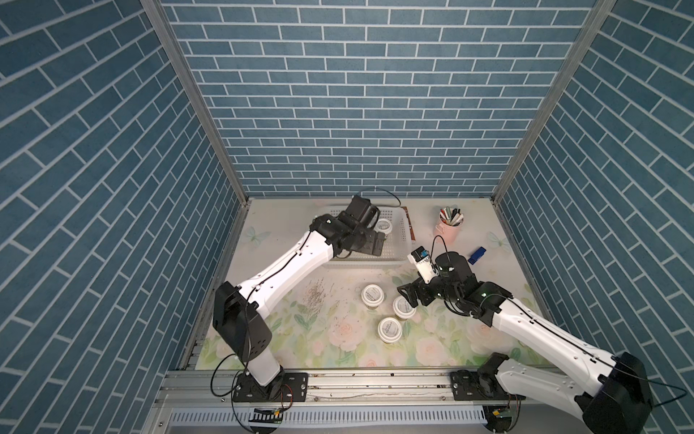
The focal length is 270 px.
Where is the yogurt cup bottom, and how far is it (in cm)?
(390, 329), 79.3 cm
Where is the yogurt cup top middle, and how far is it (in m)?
(372, 296), 0.863 m
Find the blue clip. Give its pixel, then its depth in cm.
(476, 256), 101.0 cm
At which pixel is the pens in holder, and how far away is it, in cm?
(452, 216), 103.9 cm
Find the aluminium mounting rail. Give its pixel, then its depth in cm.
(178, 388), 76.1 cm
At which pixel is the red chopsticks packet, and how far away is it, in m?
(412, 233), 1.091 m
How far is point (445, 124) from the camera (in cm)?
99.3
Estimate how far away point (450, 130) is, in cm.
101.2
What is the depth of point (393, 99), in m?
0.916
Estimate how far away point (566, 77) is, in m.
0.840
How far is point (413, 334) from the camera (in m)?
0.853
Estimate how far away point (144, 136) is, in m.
0.693
